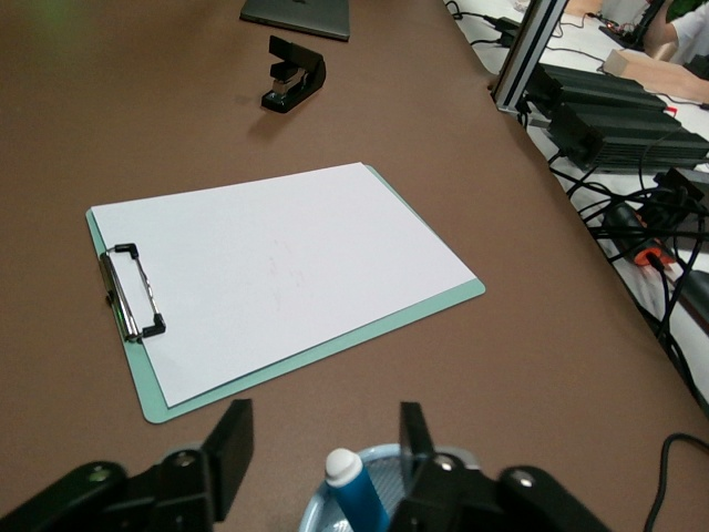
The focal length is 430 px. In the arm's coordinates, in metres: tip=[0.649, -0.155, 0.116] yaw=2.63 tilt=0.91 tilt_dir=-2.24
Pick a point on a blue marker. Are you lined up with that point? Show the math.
Blue marker: pixel (357, 492)
Going straight down, the gripper lands at: (297, 513)
Offset right in the picture ≈ 0.013 m
Offset up in the picture ≈ -0.021 m (measured parallel to the ground, though from here the point appears above the landing spot)
Picture right, in the arm's axes = (cos(yaw), sin(yaw)) = (cos(2.63), sin(2.63)) = (-0.872, 0.490)
Picture up, in the arm's axes = (-sin(yaw), cos(yaw)) = (-0.490, -0.872)
Move = offset right × picture right + offset up × picture up = 0.013 × (-0.872, 0.490) + (-0.021) × (-0.490, -0.872) = (-0.001, 0.025) m
Target = tip + move = (0.649, -0.155) + (-0.001, 0.025) = (0.648, -0.130) m
Distance to move = √((-0.001)² + 0.025²) = 0.025 m
Lined up (within 0.02 m)? 0.025 ≥ 0.02, so no
